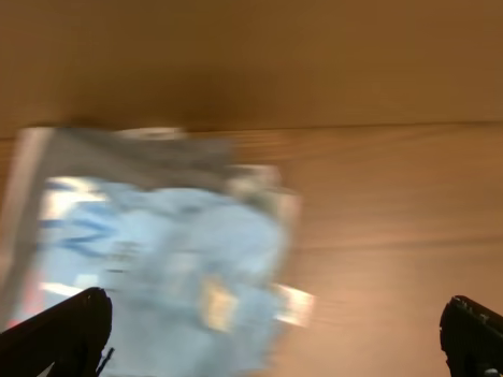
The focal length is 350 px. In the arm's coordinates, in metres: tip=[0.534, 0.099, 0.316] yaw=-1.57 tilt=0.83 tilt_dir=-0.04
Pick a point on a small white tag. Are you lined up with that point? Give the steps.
Small white tag: at (300, 301)
Where the gripper would land if it went straight down: (263, 315)
Gap right in the picture ≈ 0.043 m
Gap up in the picture ≈ 0.017 m
Picture right, in the arm's axes = (cos(yaw), sin(yaw)) = (cos(-1.57), sin(-1.57)) = (0.001, -1.000)
Picture up, in the arm's axes = (-sin(yaw), cos(yaw)) = (1.000, 0.001)
Move = gap right * picture right + gap up * picture up = 0.043 * (0.001, -1.000) + 0.017 * (1.000, 0.001) = (0.017, -0.043) m
New position = tip + move = (0.534, 0.099) + (0.017, -0.043) = (0.551, 0.056) m
Length of the move = sqrt(0.017^2 + (-0.043)^2) = 0.046 m
Lined up (within 0.02 m)? 0.046 >= 0.02, so no
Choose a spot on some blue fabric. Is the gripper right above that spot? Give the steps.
Blue fabric: at (159, 241)
Where the gripper would land if it went straight down: (263, 315)
Gap right in the picture ≈ -0.093 m
Gap up in the picture ≈ 0.060 m
Picture right, in the arm's axes = (cos(yaw), sin(yaw)) = (cos(-1.57), sin(-1.57)) = (0.001, -1.000)
Picture up, in the arm's axes = (-sin(yaw), cos(yaw)) = (1.000, 0.001)
Move = gap right * picture right + gap up * picture up = -0.093 * (0.001, -1.000) + 0.060 * (1.000, 0.001) = (0.060, 0.093) m
New position = tip + move = (0.534, 0.099) + (0.060, 0.093) = (0.594, 0.192) m
Length of the move = sqrt(0.060^2 + 0.093^2) = 0.111 m
Lined up (within 0.02 m)? 0.111 >= 0.02, so no
